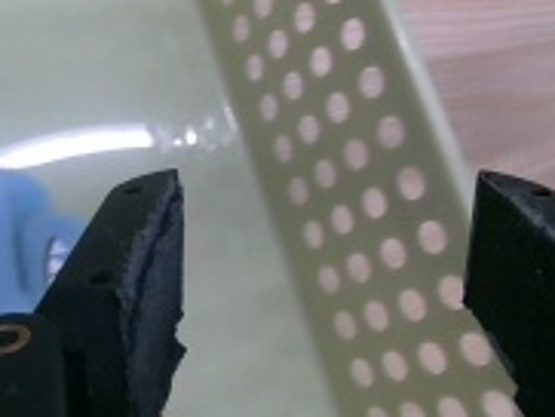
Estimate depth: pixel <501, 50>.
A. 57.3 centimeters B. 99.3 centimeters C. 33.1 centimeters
C
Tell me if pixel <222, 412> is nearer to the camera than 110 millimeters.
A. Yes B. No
B
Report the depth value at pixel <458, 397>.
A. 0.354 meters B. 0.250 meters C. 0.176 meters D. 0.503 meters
C
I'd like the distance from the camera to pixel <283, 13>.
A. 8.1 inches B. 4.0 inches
A
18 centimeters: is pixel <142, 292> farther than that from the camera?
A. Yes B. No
B
